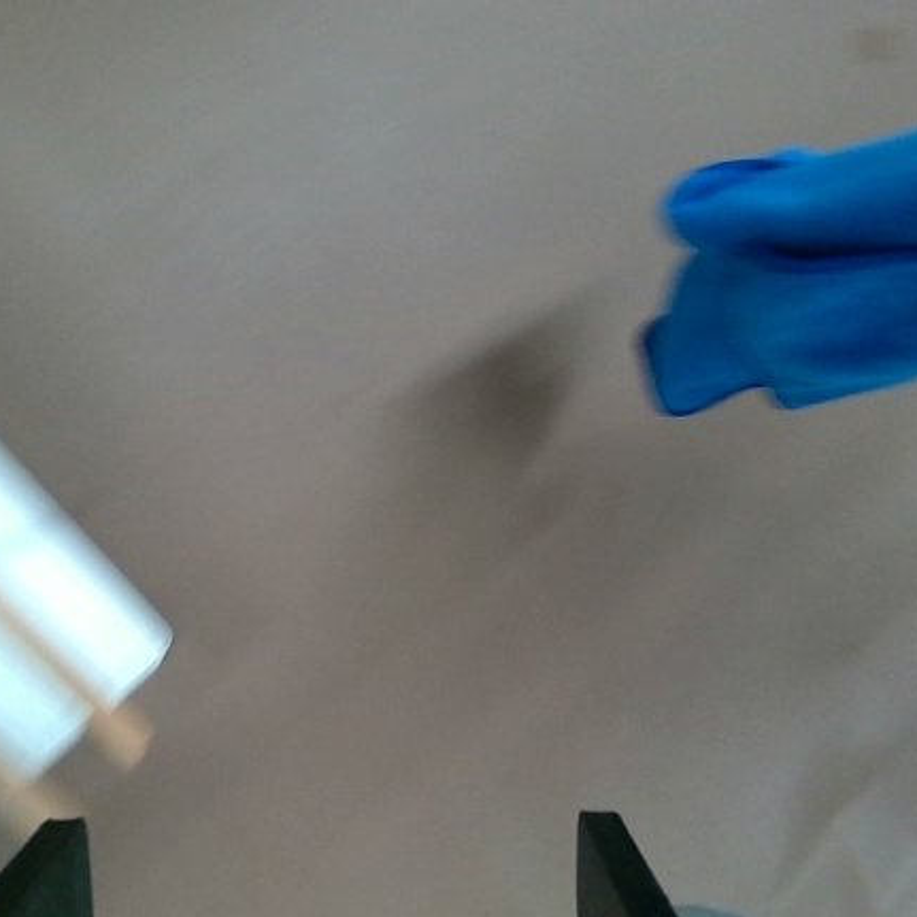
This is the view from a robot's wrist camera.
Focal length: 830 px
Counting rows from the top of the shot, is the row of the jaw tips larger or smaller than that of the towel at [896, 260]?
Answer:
larger
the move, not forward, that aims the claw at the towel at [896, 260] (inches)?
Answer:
right 8.1 inches, up 5.8 inches
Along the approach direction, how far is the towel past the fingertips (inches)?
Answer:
6.4 inches
